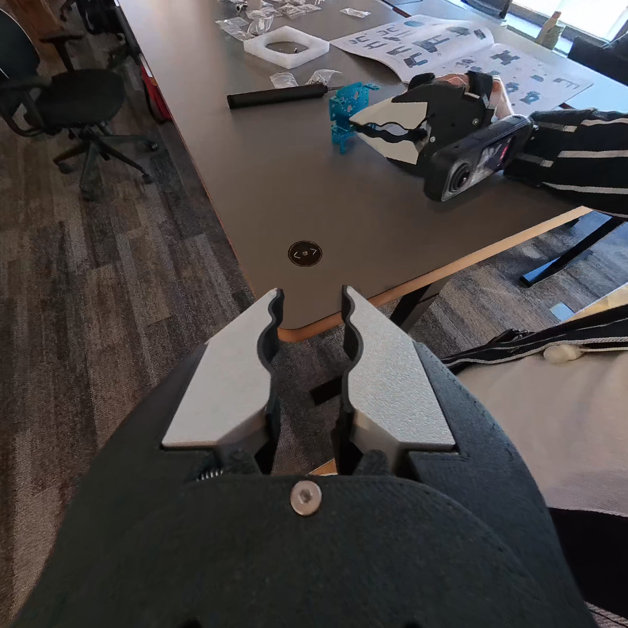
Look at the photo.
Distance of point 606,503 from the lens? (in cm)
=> Looks like 15.6 cm.
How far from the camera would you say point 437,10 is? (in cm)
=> 63.9 cm, roughly.
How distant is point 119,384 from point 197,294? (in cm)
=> Roughly 56.2 cm.
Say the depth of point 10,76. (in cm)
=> The camera is 133.9 cm from point 10,76.
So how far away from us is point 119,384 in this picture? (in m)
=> 1.232 m or so.
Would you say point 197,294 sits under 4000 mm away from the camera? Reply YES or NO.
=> YES
